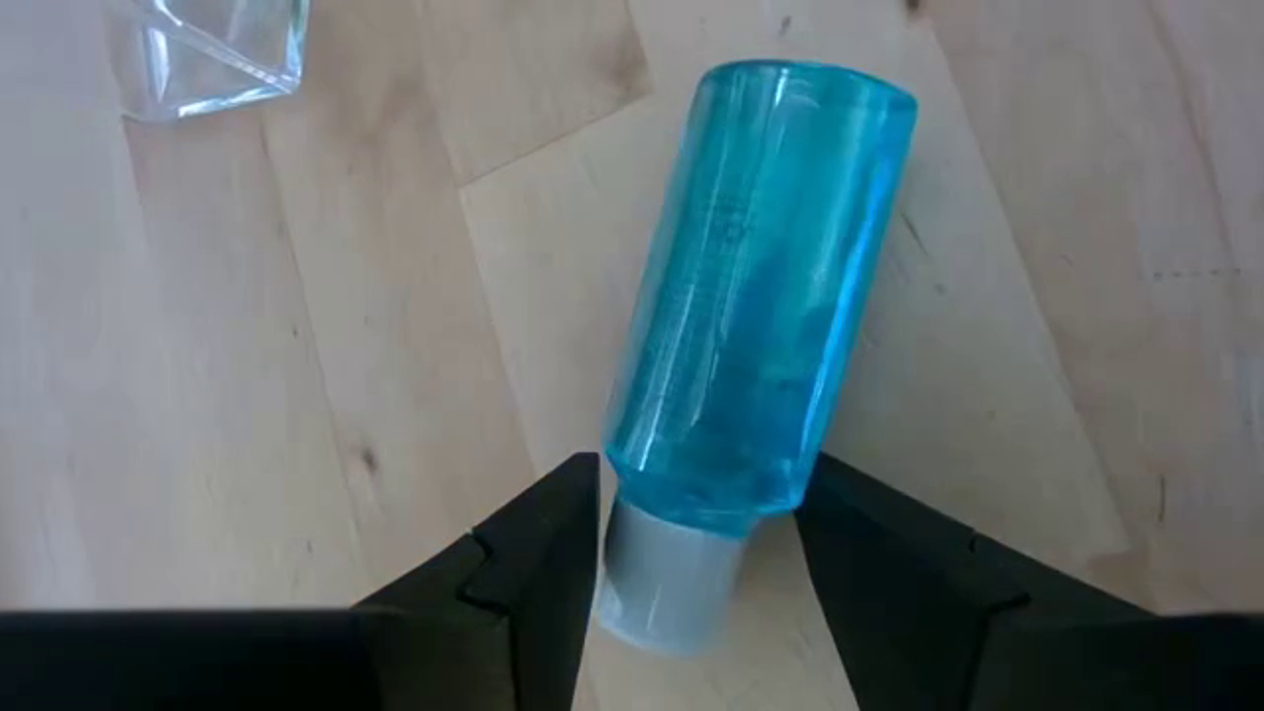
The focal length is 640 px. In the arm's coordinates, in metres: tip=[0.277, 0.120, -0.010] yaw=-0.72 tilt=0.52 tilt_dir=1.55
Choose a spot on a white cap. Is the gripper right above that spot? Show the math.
White cap: pixel (674, 563)
Going straight down, the gripper lands at: (696, 473)
Offset right in the picture ≈ 0.000 m
Offset up in the picture ≈ -0.012 m
Picture right, in the arm's axes = (cos(yaw), sin(yaw)) = (cos(-0.72), sin(-0.72)) = (0.752, -0.659)
Picture up, in the arm's axes = (-sin(yaw), cos(yaw)) = (0.659, 0.752)
Move = offset right · picture right + offset up · picture up = 0.000 · (0.752, -0.659) + (-0.012) · (0.659, 0.752) = (-0.008, -0.009) m
New position = tip + move = (0.277, 0.120) + (-0.008, -0.009) = (0.269, 0.111) m
Length of the move = √((-0.008)² + (-0.009)²) = 0.012 m
Lined up (within 0.02 m)? 0.012 < 0.02, so yes
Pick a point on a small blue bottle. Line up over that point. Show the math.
Small blue bottle: pixel (779, 200)
Going straight down, the gripper lands at: (696, 473)
Offset right in the picture ≈ 0.018 m
Offset up in the picture ≈ 0.041 m
Picture right, in the arm's axes = (cos(yaw), sin(yaw)) = (cos(-0.72), sin(-0.72)) = (0.752, -0.659)
Picture up, in the arm's axes = (-sin(yaw), cos(yaw)) = (0.659, 0.752)
Move = offset right · picture right + offset up · picture up = 0.018 · (0.752, -0.659) + 0.041 · (0.659, 0.752) = (0.041, 0.019) m
New position = tip + move = (0.277, 0.120) + (0.041, 0.019) = (0.318, 0.139) m
Length of the move = √(0.041² + 0.019²) = 0.045 m
Lined up before moving (within 0.02 m)? 0.045 ≥ 0.02, so no
